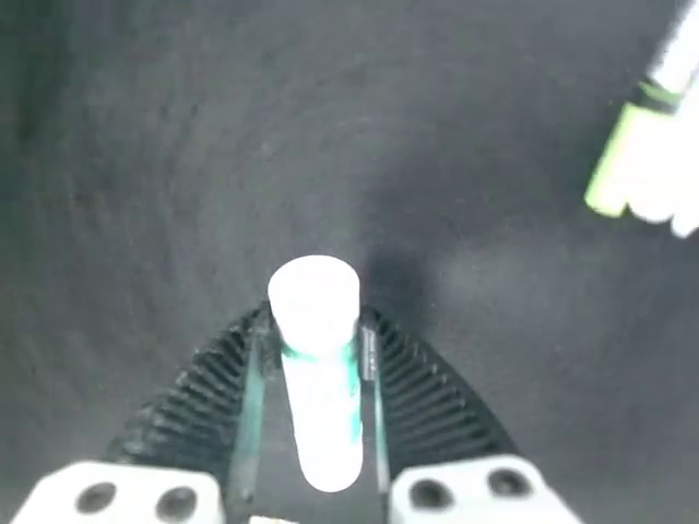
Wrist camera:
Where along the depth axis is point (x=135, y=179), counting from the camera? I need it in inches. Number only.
5.5
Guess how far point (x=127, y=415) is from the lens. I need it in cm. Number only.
19.0
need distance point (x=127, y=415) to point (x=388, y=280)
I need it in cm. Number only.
11.8
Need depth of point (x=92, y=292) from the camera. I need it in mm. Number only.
160
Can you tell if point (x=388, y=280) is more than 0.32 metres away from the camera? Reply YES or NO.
NO
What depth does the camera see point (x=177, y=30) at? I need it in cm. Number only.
11.8
